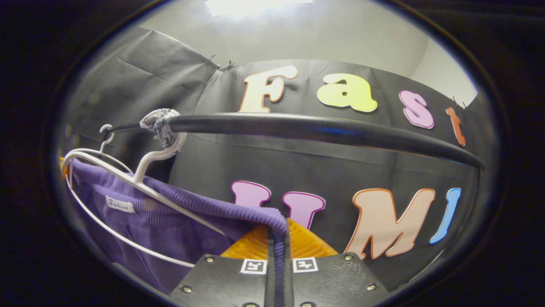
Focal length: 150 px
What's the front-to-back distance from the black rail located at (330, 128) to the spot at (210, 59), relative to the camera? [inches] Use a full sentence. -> The spot at (210, 59) sits deeper in the scene than the black rail located at (330, 128), by 25.1 inches.
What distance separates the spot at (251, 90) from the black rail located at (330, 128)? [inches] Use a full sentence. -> As the crow flies, the spot at (251, 90) to the black rail located at (330, 128) is 24.6 inches.
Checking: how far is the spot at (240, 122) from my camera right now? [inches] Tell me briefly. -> The depth of the spot at (240, 122) is 3.7 inches.
